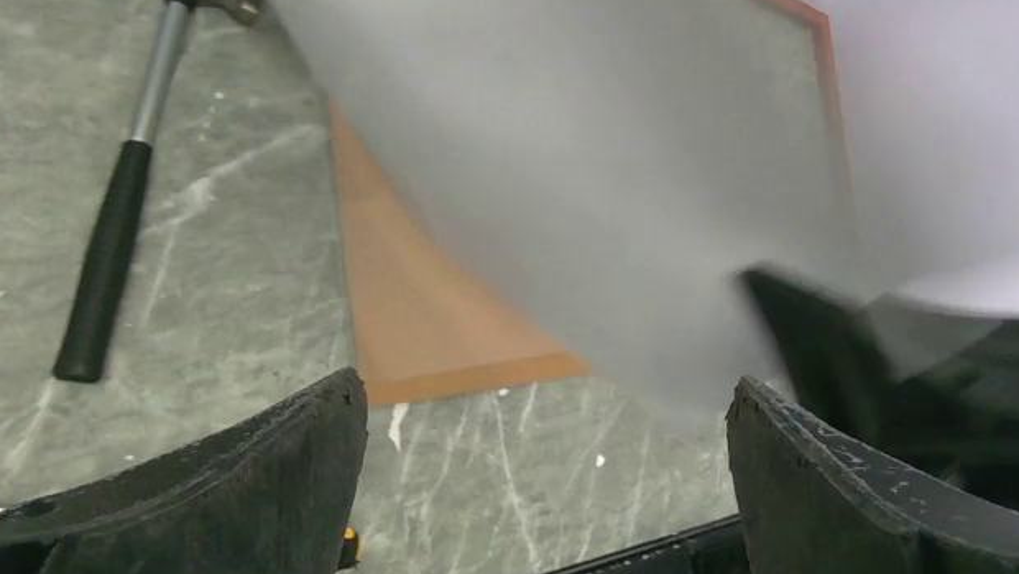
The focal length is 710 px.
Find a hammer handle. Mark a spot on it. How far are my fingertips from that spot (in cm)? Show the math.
Where the fingertips would meet: pixel (547, 385), depth ≈ 14.9 cm
Hammer handle: pixel (78, 367), depth ≈ 33.9 cm
Forward = object depth − fingertip depth = 33.9 − 14.9 = 19.0 cm
Right of the fingertips ≈ -23.5 cm
Down from the fingertips ≈ 1.4 cm
Distance = √(forward² + right² + down²) = √(19.0² + (-23.5)² + 1.4²) = 30.3 cm
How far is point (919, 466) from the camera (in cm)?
24.7
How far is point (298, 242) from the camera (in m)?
0.433
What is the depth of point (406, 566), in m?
0.449
